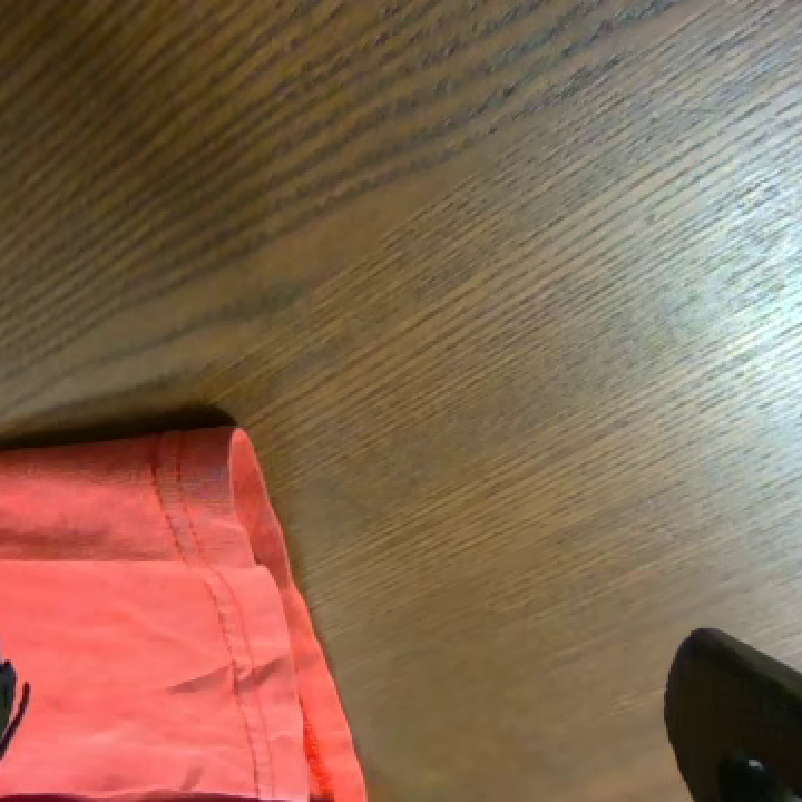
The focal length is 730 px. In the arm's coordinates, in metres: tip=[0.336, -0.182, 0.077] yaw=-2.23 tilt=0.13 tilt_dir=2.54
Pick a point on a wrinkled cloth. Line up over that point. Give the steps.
Wrinkled cloth: at (99, 544)
Going straight down, the gripper lands at: (336, 353)
Gap right in the image ≈ -0.063 m
Gap up in the image ≈ -0.058 m
Image right, in the arm's axes = (cos(yaw), sin(yaw)) = (cos(-2.23), sin(-2.23)) = (-0.612, -0.790)
Image up, in the arm's axes = (-sin(yaw), cos(yaw)) = (0.790, -0.612)
Move = gap right × image right + gap up × image up = -0.063 × (-0.612, -0.790) + (-0.058) × (0.790, -0.612) = (-0.007, 0.085) m
New position = tip + move = (0.336, -0.182) + (-0.007, 0.085) = (0.329, -0.097) m
Distance to move = √((-0.007)² + 0.085²) = 0.085 m
Already lined up (within 0.02 m)? 0.085 ≥ 0.02, so no
